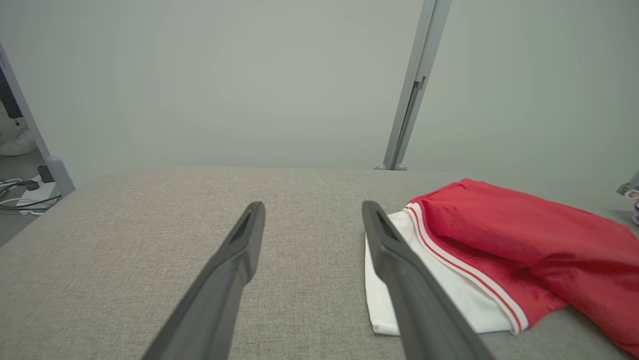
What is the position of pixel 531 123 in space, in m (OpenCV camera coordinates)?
(0.667, -0.209, 0.746)

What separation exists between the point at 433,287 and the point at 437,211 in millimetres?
229

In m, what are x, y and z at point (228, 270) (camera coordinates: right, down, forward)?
(-0.027, 0.024, 0.073)

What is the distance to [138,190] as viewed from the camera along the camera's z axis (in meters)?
0.350

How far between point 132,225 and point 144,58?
491 millimetres

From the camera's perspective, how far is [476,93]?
68.6 cm

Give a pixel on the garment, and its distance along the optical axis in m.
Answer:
(499,249), 0.232 m

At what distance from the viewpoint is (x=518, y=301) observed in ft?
0.689

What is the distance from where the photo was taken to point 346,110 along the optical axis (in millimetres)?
677

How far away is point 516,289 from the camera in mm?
223

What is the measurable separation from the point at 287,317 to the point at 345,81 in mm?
590

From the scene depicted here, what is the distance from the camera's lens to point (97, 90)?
588 millimetres

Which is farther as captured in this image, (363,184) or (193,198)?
(363,184)

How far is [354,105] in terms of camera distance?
2.200ft

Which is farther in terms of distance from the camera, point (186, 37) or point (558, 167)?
point (558, 167)

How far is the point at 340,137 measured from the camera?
718 millimetres

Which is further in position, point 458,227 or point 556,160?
point 556,160

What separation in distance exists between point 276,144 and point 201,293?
672mm
